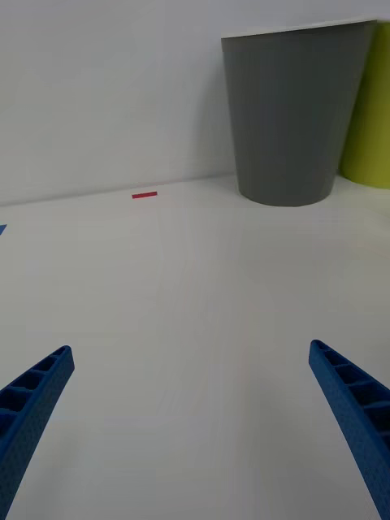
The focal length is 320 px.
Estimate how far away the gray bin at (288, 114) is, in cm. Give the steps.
Actual span: about 23.9 cm
Opposite edges: (298, 27), (318, 201)
Span in pixels = sqrt((318 - 298)^2 + (201 - 27)^2) = 175 px
Distance from the camera = focal length * actual span / span in pixels = 320 * 23.9 / 175 = 43.7 cm
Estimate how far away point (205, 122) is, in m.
0.580
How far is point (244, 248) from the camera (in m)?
0.414
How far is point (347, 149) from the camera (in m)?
0.563
